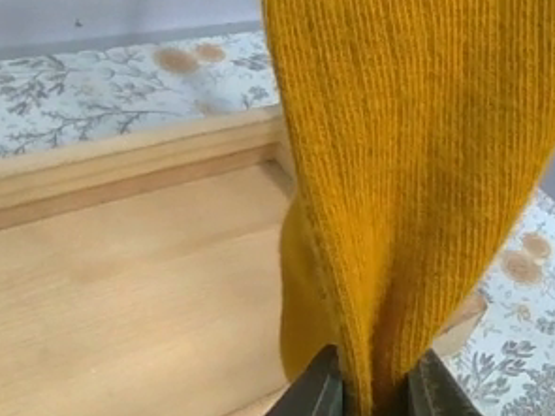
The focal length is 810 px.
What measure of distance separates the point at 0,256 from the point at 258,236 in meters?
0.175

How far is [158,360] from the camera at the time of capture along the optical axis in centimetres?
50.1

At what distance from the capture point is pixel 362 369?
0.390ft

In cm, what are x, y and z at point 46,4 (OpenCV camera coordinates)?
(-18.8, -16.7, 71.4)

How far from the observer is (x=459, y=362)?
571 mm

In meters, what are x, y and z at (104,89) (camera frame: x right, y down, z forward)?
(-0.138, -0.096, 0.694)

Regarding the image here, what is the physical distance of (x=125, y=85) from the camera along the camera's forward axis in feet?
2.320

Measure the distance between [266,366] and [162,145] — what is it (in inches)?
7.04

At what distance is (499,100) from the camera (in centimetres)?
11.4

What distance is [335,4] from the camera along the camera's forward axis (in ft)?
0.370

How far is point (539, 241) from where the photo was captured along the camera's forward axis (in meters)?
0.705

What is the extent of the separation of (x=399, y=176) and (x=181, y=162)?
50.4 cm

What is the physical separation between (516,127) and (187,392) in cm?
40.5

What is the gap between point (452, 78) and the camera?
11.4 cm

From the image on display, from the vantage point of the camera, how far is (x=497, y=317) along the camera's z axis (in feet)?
2.026

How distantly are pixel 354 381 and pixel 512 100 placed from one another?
0.154 feet

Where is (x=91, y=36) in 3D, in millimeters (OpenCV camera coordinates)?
(-160, -150, 753)
